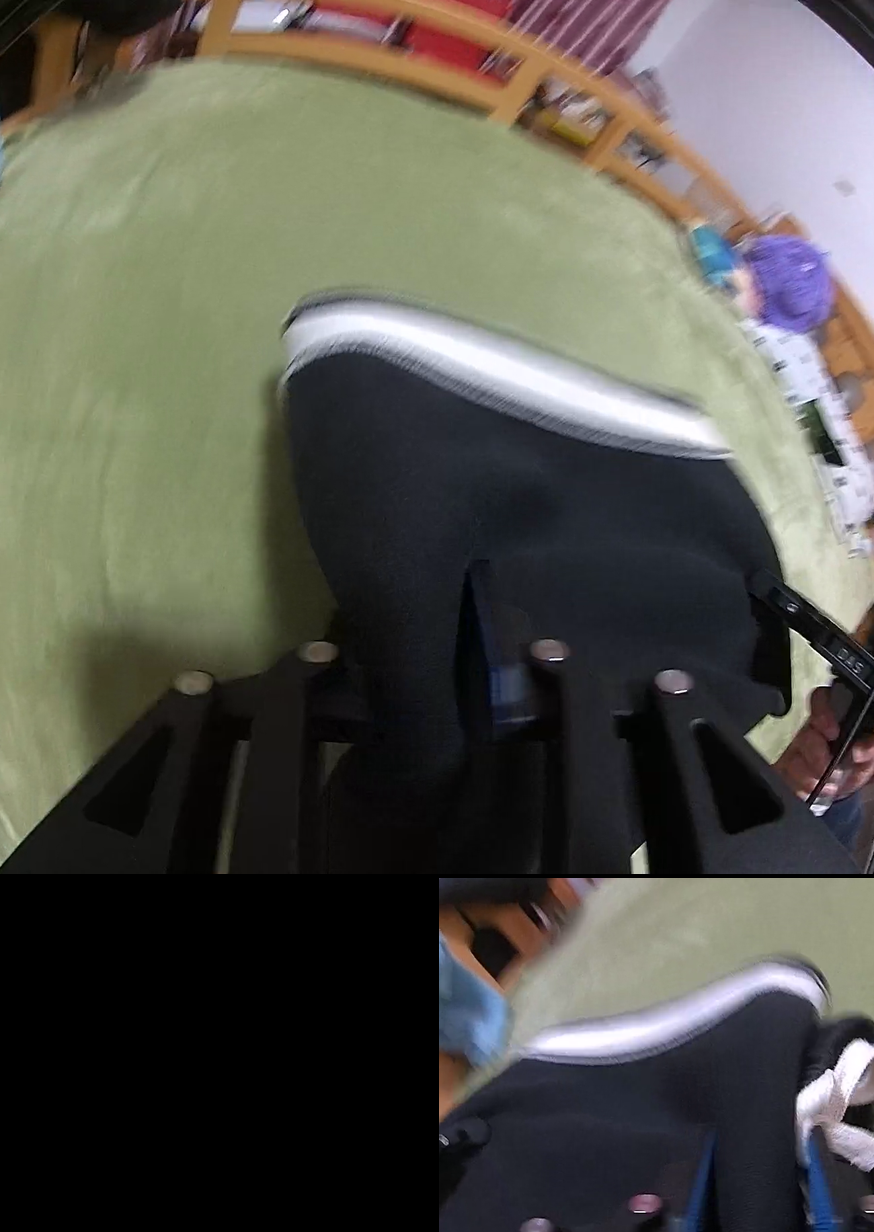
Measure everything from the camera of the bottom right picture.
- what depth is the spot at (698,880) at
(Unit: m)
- Estimated at 0.619 meters.
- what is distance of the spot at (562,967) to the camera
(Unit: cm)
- 79.8 centimeters.
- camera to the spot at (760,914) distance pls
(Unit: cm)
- Approximately 40.2 centimeters.
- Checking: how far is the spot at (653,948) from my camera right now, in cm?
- 52.6 centimeters from the camera.
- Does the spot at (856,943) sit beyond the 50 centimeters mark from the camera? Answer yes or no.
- No.
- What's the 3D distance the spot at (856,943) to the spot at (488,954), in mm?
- It comes to 979 millimeters.
